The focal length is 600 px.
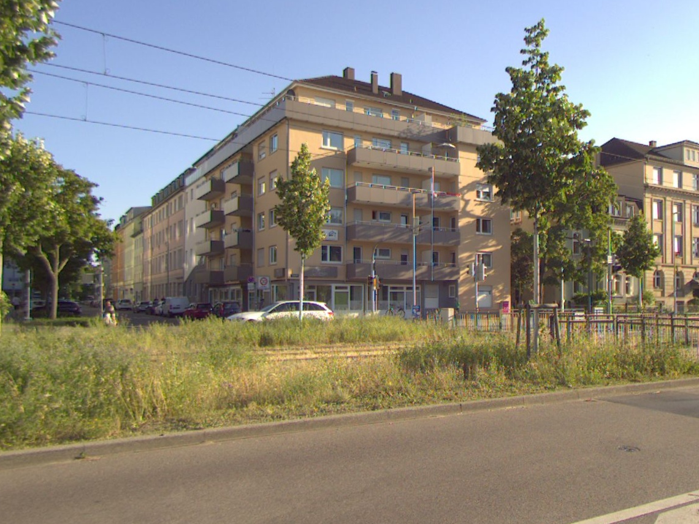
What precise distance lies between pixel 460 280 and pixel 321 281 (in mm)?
11358

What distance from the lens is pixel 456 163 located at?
49.3 metres

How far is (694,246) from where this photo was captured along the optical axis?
66668 millimetres

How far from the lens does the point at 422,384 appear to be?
8.44 m

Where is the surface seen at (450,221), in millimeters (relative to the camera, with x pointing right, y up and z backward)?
(9374, 3602, -54899)

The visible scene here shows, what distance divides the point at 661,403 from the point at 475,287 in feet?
141

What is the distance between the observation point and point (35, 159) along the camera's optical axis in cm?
1860

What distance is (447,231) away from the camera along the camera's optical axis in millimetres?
48600

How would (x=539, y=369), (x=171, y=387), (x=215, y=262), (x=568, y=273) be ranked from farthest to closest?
1. (x=215, y=262)
2. (x=568, y=273)
3. (x=539, y=369)
4. (x=171, y=387)

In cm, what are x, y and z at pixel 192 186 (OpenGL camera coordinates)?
(-1733, 817, -7066)

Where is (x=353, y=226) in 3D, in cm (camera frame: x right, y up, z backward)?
(39, 251, -4478)

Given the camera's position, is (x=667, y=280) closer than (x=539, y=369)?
No

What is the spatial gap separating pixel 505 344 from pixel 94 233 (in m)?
34.8

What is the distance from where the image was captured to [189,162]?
75.9 metres

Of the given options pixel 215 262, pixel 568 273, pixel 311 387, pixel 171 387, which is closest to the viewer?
pixel 171 387

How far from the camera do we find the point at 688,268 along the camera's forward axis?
2580 inches

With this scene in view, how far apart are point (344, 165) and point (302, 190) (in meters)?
24.5

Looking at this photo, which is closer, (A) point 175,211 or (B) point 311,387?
(B) point 311,387

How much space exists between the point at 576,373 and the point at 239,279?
1858 inches

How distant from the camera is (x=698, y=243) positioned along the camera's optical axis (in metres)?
66.6

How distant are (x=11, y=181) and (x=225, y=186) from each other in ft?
136

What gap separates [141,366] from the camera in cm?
783

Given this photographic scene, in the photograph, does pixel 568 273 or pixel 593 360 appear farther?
pixel 568 273
